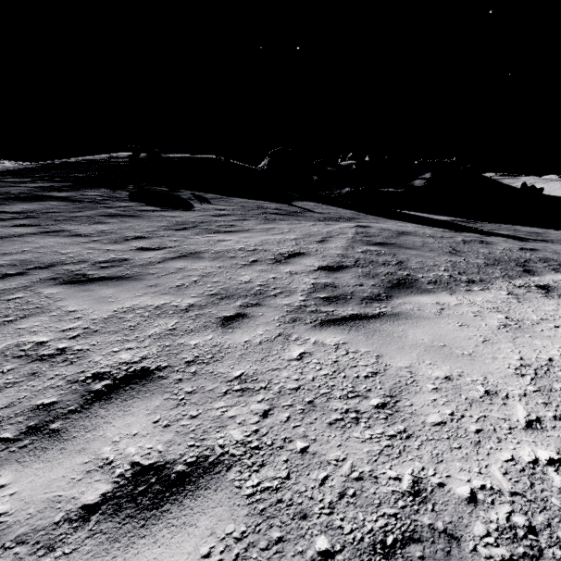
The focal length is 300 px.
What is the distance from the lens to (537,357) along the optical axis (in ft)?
7.73

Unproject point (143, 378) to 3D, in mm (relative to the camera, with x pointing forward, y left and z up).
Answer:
(2430, 1113, -799)

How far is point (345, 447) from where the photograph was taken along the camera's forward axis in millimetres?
1682

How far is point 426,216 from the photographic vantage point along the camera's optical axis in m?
18.3

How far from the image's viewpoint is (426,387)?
2117 mm

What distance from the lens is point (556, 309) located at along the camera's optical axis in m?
3.44

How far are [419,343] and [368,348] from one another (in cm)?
48

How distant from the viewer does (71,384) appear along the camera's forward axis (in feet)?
7.79

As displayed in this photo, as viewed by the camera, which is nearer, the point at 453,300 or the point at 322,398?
the point at 322,398

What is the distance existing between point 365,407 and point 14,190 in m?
15.7

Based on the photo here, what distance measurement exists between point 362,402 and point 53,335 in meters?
3.15

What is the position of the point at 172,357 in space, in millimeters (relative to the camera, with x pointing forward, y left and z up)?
(2706, 979, -706)

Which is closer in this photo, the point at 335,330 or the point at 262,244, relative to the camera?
the point at 335,330

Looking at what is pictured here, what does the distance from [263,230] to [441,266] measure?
4.72 meters

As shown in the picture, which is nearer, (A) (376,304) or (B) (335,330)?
(B) (335,330)

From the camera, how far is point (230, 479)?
1.55m

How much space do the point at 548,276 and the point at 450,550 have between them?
6077 mm

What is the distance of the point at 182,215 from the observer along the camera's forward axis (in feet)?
34.0

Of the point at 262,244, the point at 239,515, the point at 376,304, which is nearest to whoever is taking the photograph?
the point at 239,515

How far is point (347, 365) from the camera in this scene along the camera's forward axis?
8.05 feet

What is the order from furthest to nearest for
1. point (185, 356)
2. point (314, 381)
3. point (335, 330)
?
point (335, 330) > point (185, 356) > point (314, 381)

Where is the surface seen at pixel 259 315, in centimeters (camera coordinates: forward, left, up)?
(353, 24, -42)

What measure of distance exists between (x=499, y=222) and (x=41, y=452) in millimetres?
65130
